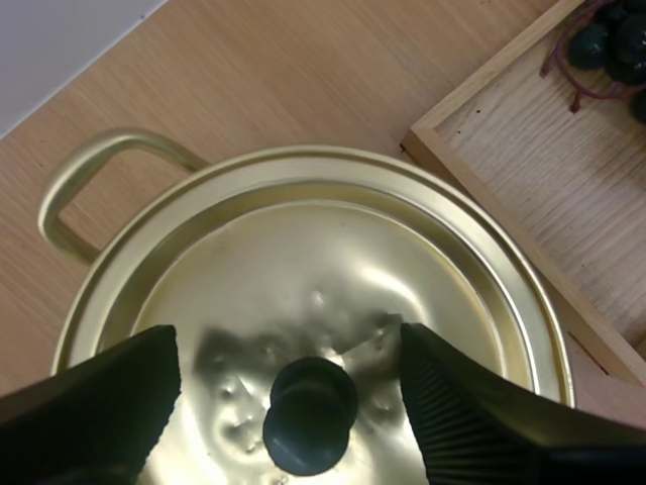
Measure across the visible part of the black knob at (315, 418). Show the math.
Actual size ~ 2.2 cm
Edges: (270, 408), (351, 426)
Apparent size = sqrt((351 - 270)**2 + (426 - 408)**2) = 83 px
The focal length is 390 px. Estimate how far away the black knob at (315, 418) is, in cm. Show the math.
Depth = focal length * actual size / apparent size = 390 * 2.2 / 83 = 10.3 cm
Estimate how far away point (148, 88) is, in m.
0.215
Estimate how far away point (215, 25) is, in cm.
21.7
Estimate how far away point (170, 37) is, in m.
0.217
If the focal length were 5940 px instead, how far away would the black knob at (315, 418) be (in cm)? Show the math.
Depth = focal length * actual size / apparent size = 5940 * 2.2 / 83 = 157.4 cm
